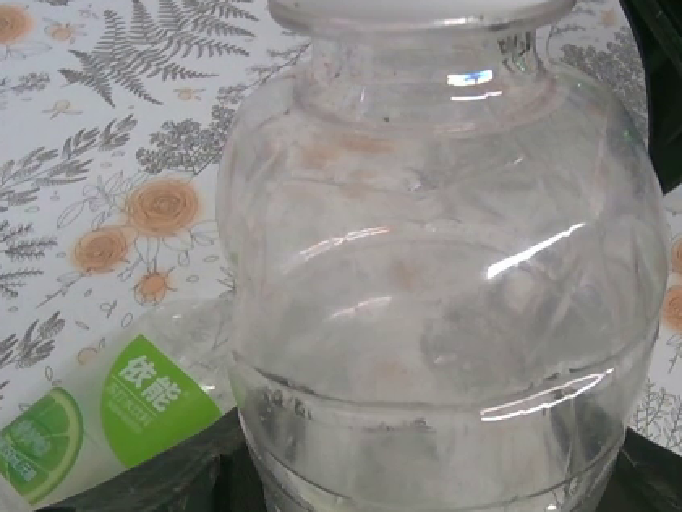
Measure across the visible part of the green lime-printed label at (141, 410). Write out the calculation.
True size ≈ 3.7 cm
Endpoints: (108, 440), (183, 373)
Size in pixels = √((183 − 108)² + (440 − 373)²) = 101 px
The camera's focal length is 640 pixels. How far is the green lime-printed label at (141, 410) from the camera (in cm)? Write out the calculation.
Distance = focal length × true size / size in pixels = 640 × 3.7 / 101 = 23.4 cm
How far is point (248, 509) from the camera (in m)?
0.11
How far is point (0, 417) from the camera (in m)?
0.30
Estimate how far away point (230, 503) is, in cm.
10.0
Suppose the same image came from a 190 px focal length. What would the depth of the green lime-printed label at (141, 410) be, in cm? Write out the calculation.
Distance = focal length × true size / size in pixels = 190 × 3.7 / 101 = 7.0 cm
